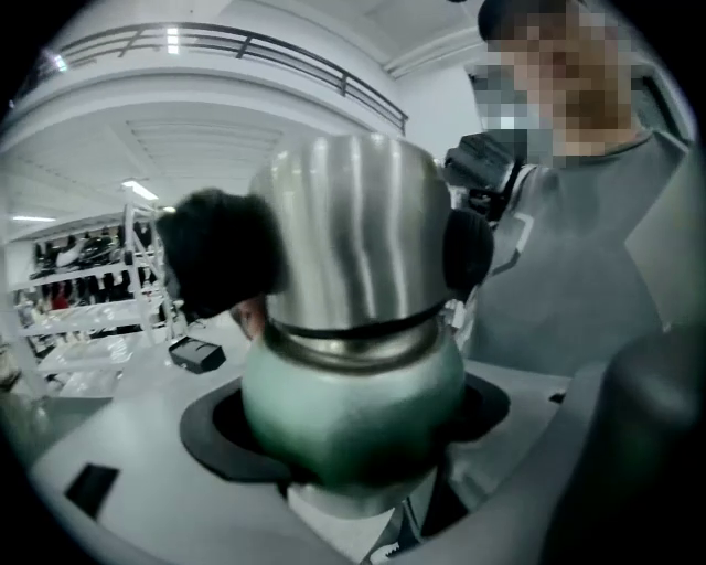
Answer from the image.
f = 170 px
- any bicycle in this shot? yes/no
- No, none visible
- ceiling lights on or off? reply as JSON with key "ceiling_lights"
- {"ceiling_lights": "on"}
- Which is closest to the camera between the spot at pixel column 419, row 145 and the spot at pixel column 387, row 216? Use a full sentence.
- Of the spot at pixel column 419, row 145 and the spot at pixel column 387, row 216, the lower depth value goes to the spot at pixel column 387, row 216.
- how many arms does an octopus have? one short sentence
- An octopus has eight arms.
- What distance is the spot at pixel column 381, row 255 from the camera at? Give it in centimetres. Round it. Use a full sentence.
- The spot at pixel column 381, row 255 has a depth from the camera of 8 centimeters.
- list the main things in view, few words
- steel-and-green container, black gripper pads, person in grey shirt, shelves, railing, small black box
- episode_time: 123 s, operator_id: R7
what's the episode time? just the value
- 123 s
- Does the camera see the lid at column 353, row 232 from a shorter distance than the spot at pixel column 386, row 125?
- yes
